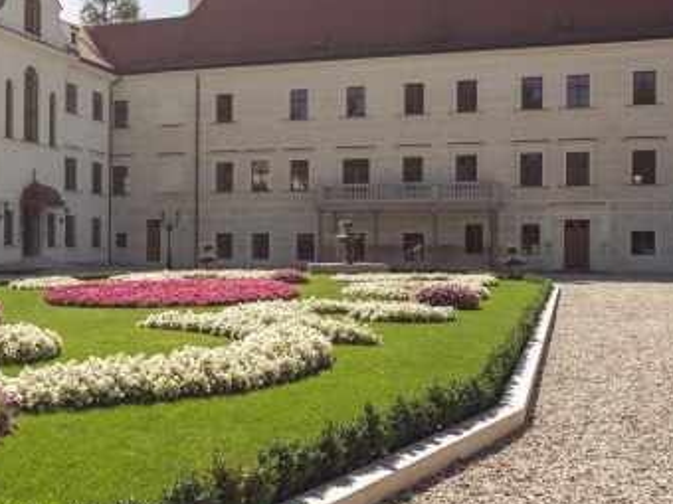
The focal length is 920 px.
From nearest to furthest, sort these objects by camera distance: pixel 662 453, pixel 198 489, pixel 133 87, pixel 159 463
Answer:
pixel 198 489 < pixel 159 463 < pixel 662 453 < pixel 133 87

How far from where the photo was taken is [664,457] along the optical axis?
8548 millimetres

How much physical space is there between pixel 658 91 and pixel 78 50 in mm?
28260

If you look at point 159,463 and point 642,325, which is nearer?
point 159,463

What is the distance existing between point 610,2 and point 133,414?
133 ft

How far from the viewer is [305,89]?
47153 millimetres

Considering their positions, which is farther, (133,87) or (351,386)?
(133,87)

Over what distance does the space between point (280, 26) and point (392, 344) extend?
3745 cm

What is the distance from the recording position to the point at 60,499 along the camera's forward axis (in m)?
6.13

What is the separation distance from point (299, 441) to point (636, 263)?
37.5 m

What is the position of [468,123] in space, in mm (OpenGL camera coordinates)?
(6309, 6187, -44856)

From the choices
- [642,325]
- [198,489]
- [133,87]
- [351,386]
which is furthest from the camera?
[133,87]

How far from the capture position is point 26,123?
41.7 meters

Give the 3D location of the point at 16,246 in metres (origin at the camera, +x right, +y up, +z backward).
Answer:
(-14.09, 0.26, -40.12)

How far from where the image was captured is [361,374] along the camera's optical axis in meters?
11.5

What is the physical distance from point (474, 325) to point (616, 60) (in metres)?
29.5

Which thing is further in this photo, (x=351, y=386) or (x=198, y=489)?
(x=351, y=386)

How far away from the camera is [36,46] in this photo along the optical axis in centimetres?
4157

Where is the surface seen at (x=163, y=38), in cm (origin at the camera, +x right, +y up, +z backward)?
(-958, 1178, -5079)

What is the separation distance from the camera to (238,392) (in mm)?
10348

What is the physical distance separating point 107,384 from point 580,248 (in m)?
36.5

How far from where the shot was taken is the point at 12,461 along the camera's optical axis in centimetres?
700

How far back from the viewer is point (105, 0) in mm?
66097
